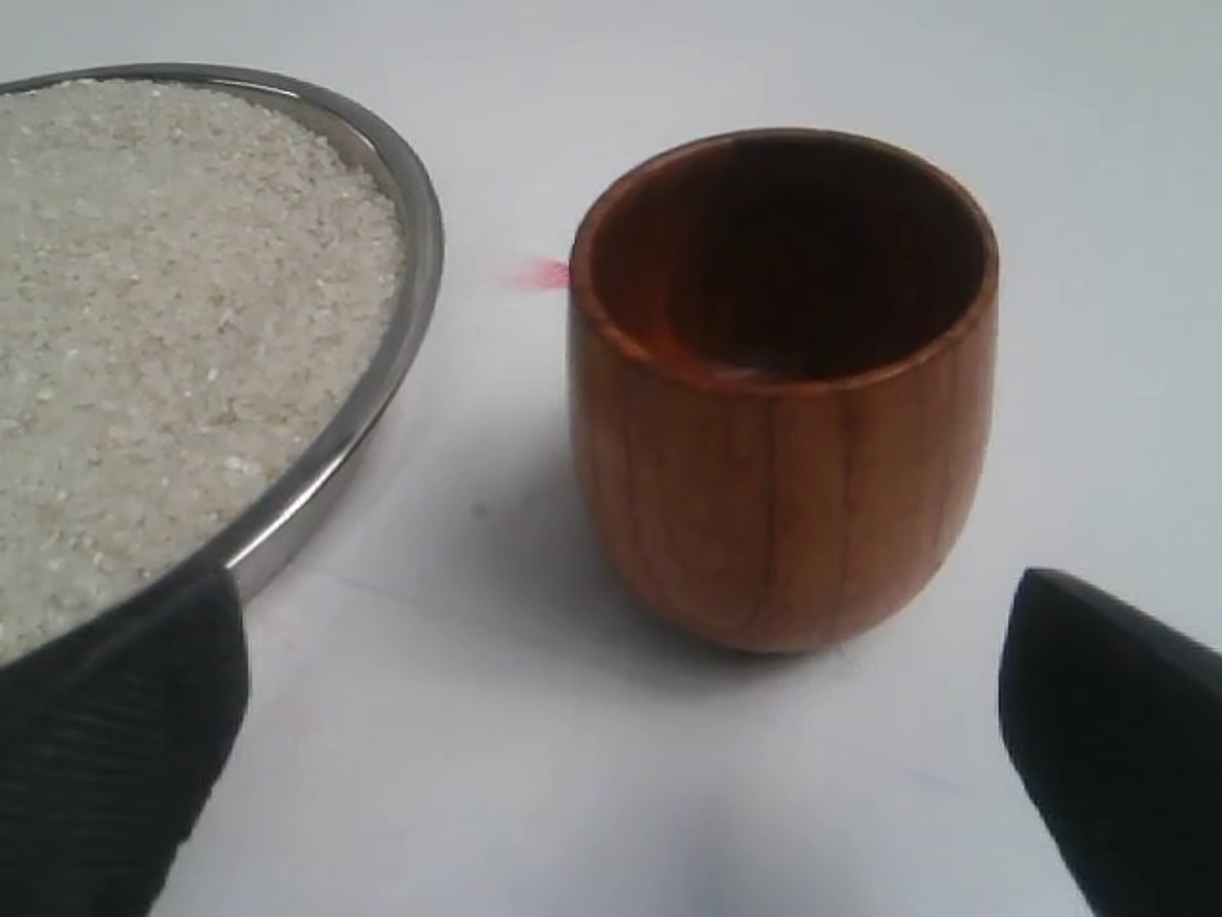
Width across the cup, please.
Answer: 6.6 cm
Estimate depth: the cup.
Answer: 12.5 cm
